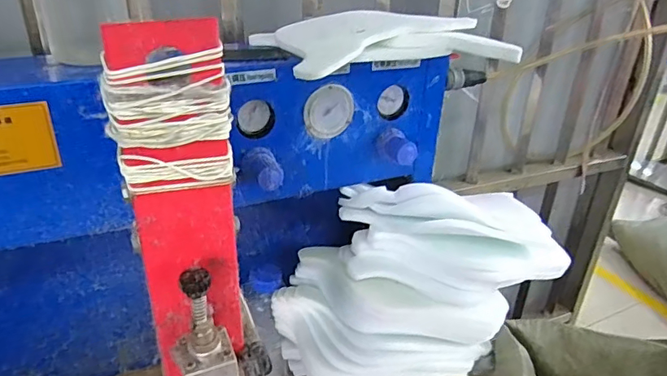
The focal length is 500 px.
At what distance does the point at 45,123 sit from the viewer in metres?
0.410

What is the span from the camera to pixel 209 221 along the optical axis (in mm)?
304

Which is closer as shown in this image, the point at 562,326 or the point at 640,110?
the point at 562,326

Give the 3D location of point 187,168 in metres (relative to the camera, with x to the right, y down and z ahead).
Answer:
(-0.084, -0.011, 0.280)

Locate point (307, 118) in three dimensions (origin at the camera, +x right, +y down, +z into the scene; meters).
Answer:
(-0.028, -0.073, 0.523)

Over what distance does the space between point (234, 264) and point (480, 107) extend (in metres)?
0.605

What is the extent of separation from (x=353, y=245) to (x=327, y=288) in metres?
0.073

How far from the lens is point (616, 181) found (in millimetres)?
1018

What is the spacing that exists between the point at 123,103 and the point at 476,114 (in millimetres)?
669

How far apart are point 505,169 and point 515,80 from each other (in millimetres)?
161

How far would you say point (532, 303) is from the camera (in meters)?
1.153

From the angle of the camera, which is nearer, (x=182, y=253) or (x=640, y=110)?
(x=182, y=253)

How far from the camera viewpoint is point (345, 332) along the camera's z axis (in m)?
0.558

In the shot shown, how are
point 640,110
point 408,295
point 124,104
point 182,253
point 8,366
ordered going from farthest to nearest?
1. point 640,110
2. point 8,366
3. point 408,295
4. point 182,253
5. point 124,104

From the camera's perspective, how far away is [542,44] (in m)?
0.813

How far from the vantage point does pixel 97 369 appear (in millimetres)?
656

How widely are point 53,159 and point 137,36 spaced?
9.61 inches

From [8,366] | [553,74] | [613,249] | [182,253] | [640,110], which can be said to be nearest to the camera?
[182,253]

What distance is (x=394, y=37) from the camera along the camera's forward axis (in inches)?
20.14

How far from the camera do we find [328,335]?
562mm

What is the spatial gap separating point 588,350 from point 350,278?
0.305 m

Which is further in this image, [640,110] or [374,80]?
[640,110]

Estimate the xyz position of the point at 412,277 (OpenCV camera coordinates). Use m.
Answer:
(0.085, 0.098, 0.545)
